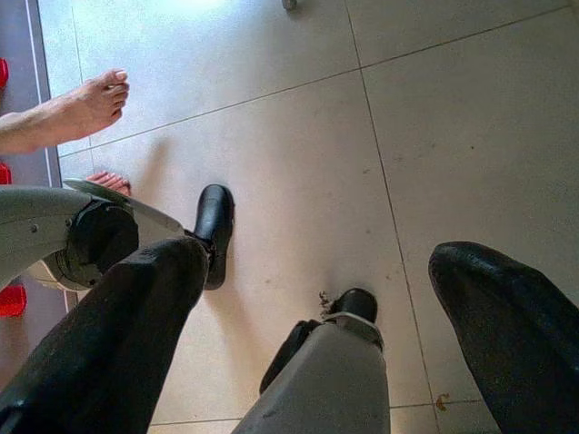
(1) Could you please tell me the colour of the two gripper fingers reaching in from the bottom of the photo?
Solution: Black.
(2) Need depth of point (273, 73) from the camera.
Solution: 666 mm
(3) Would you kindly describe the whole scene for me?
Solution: The camera looks down at a pale tiled floor, with two dark gripper fingers reaching in from the bottom left and the right. Between and beside them are grey, robot-like limbs ending in dark feet. A person's bare feet are visible at the left, near a grey strip with some red objects along the edge.
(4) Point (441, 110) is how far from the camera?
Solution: 593 mm
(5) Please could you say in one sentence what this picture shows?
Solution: It shows a downward view of a tiled floor with gripper fingers, grey robot-like limbs with dark feet, and a person's bare feet at the left.
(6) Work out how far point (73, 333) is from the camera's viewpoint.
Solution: 61 mm
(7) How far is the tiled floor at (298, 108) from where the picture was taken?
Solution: 652 mm
